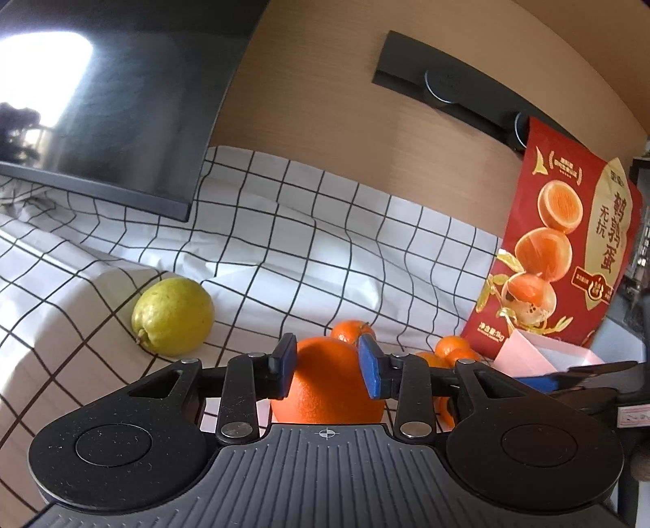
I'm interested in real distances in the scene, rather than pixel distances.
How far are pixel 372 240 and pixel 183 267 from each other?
23.9cm

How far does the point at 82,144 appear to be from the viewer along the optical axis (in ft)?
0.702

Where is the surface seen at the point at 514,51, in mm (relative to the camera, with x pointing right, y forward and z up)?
(300, 316, 342)

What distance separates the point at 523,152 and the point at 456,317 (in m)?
0.267

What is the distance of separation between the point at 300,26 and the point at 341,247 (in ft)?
1.006

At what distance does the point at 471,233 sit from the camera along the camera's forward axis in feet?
1.322

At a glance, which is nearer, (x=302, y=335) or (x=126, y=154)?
(x=126, y=154)

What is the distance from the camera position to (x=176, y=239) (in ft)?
1.052

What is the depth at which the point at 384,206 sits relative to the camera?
390 millimetres

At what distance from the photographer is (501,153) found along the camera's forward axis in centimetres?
37.5

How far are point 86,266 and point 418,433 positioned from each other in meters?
0.248

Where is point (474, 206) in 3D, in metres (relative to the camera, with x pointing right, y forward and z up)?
(0.216, 0.397, 0.089)

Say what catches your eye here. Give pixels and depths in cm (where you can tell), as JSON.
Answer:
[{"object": "red printed snack bag", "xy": [565, 252], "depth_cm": 31.3}, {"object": "pale pink box", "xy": [544, 353]}, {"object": "yellow-green guava-like fruit", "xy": [173, 317], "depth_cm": 18.6}, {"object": "black-and-white checked cloth", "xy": [284, 228], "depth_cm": 33.7}]

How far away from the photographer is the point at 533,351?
0.866ft

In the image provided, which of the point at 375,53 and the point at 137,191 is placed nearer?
the point at 137,191

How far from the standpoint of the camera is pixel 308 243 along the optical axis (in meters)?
0.337

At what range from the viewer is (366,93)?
34.7 centimetres

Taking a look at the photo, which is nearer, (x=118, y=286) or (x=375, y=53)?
(x=118, y=286)
